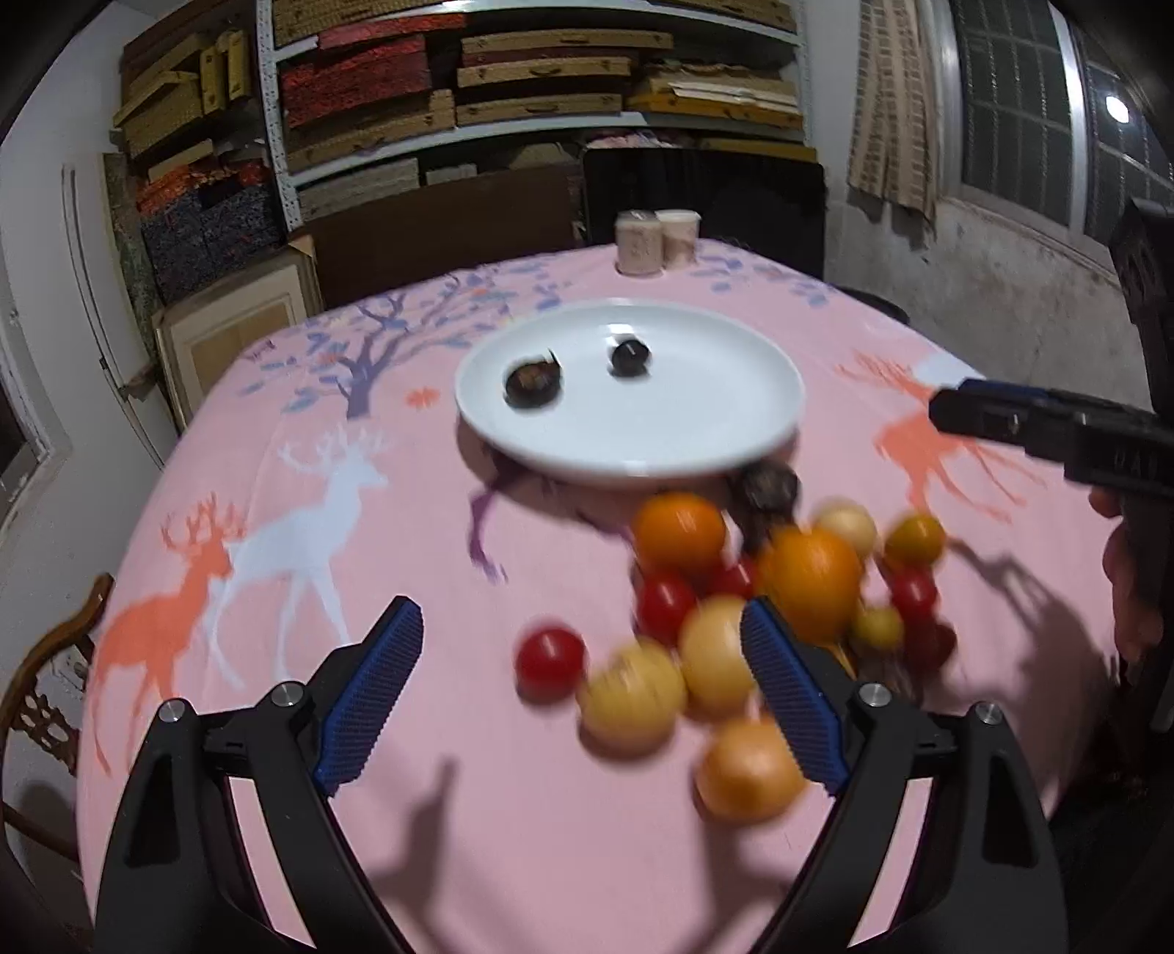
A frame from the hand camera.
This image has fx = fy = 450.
the dark wrinkled fruit near x=536, y=382 camera distance = 32 centimetres
the white plate observed depth = 34 centimetres
estimated width of the dark wrinkled fruit near x=536, y=382 = 4 centimetres
